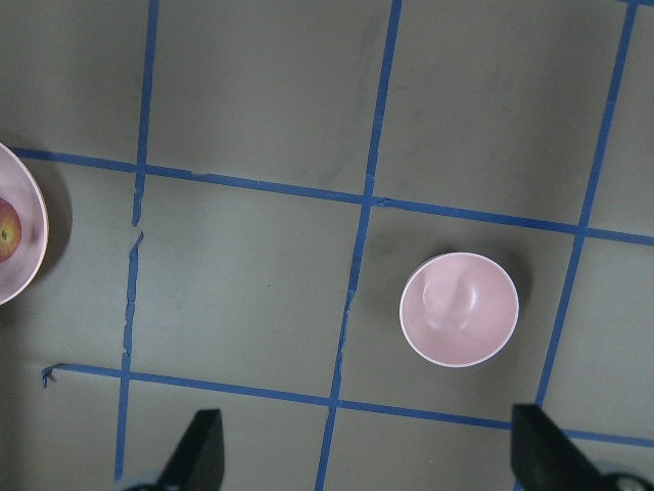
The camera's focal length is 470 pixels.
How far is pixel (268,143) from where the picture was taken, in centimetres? 50.0
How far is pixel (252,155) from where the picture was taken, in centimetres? 50.3
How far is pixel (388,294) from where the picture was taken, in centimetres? 53.2
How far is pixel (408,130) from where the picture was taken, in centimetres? 49.6
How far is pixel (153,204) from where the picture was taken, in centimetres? 51.4
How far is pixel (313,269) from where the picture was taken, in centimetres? 52.7
